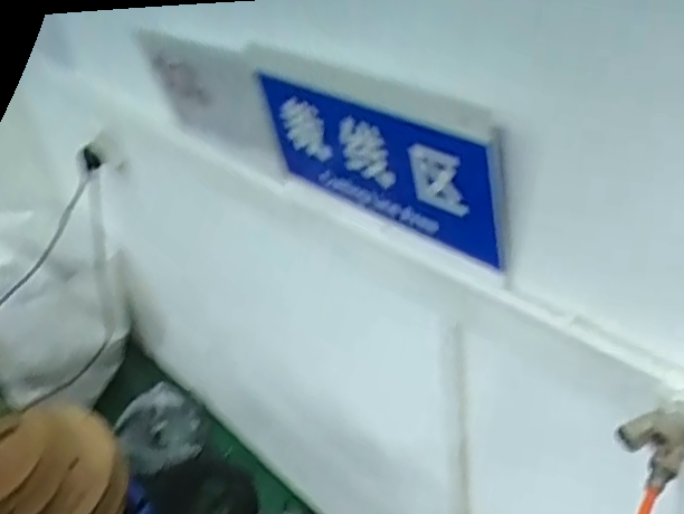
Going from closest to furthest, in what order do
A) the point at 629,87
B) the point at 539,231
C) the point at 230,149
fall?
the point at 629,87, the point at 539,231, the point at 230,149

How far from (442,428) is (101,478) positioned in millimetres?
908

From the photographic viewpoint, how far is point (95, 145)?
161.4 centimetres

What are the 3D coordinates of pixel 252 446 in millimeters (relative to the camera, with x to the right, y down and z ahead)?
(-216, 455, 1721)

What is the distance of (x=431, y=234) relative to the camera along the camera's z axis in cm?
81.8

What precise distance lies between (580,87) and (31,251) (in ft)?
5.314

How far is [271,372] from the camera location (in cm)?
144.5

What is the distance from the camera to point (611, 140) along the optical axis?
22.56 inches

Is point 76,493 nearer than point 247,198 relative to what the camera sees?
No

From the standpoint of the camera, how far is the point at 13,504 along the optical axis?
5.081 feet

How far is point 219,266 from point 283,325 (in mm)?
194

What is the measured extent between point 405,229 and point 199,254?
2.287 feet

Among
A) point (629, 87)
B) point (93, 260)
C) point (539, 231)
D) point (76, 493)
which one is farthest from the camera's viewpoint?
point (93, 260)

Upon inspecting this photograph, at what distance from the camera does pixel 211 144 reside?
3.845ft

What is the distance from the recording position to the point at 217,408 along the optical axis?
1.797 metres

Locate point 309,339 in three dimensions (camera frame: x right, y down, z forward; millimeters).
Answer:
(-58, 145, 1264)

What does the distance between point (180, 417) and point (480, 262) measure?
1.465 m

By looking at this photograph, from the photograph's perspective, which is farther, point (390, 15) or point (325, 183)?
point (325, 183)

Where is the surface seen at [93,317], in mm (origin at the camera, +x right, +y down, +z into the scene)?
(-634, 155, 1828)

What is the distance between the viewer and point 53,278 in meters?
1.810

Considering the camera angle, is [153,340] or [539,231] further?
[153,340]

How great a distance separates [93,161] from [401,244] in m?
0.957

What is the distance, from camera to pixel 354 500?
138.9 centimetres
